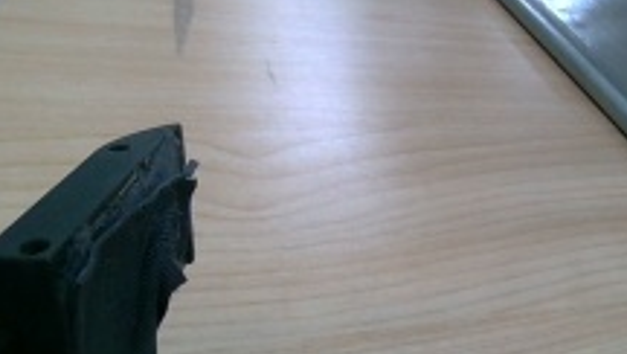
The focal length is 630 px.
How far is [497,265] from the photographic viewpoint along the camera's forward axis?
0.622ft

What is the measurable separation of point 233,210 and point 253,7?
137mm

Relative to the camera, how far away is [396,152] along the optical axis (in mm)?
226

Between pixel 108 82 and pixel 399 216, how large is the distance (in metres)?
0.117

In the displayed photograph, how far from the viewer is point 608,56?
311 mm

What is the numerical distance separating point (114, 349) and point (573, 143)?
0.215 meters

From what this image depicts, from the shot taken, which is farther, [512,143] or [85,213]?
[512,143]

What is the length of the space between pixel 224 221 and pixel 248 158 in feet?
0.101

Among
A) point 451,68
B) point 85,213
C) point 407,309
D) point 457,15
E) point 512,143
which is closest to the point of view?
point 85,213

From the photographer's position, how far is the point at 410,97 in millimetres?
256

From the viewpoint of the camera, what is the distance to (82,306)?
7.0 centimetres

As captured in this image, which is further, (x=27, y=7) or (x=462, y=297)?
(x=27, y=7)

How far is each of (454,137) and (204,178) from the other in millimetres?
96

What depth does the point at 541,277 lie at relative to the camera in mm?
188

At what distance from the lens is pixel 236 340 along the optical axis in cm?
15.9

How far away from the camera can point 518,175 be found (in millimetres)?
225

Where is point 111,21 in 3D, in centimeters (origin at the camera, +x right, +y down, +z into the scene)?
(-8.3, -6.4, 26.8)

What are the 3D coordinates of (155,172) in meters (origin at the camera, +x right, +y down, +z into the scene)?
(-0.021, -0.001, 0.088)

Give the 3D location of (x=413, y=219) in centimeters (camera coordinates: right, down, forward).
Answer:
(3.2, 1.3, 20.1)

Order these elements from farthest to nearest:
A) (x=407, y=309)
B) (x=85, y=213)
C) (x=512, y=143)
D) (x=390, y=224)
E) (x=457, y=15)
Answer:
(x=457, y=15) → (x=512, y=143) → (x=390, y=224) → (x=407, y=309) → (x=85, y=213)

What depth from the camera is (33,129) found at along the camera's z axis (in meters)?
0.210

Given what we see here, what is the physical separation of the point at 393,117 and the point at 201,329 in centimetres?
11.8

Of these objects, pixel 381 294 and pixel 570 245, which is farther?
pixel 570 245
